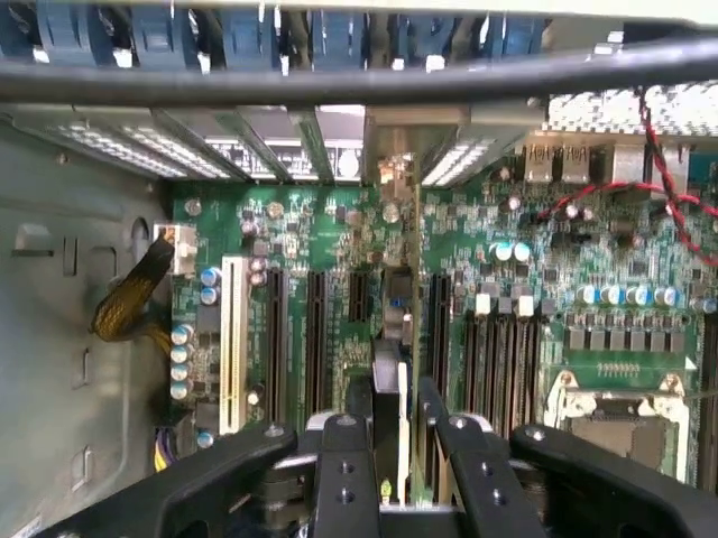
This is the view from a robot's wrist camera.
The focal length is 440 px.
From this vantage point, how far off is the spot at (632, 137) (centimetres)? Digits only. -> 18.8
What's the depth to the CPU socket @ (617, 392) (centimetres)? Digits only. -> 22.4
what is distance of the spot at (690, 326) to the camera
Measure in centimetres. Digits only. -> 22.7
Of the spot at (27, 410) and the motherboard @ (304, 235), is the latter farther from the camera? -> yes
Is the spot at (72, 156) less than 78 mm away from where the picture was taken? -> no
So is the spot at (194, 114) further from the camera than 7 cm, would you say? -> yes
